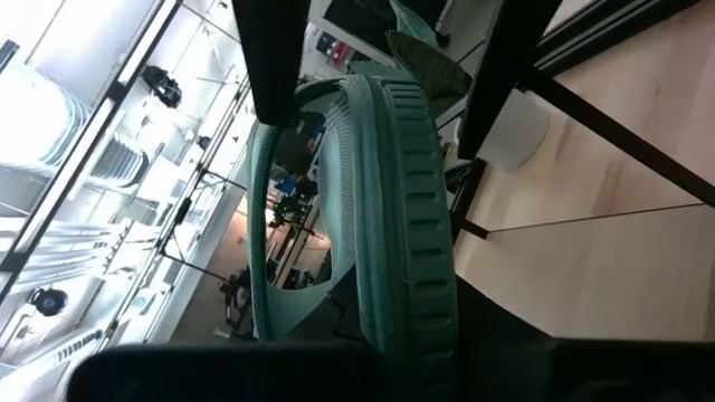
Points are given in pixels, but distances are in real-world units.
- Quick check: how far is pixel [20, 172] from pixel [619, 153]?
- 3557 mm
- Along the viewing direction, how far away is pixel [491, 211]?
- 471 mm
- dist pixel [491, 211] to pixel [32, 173]?
- 3460 mm
- is pixel [32, 173] closer than 1700 mm to the camera
(Y/N)
- N
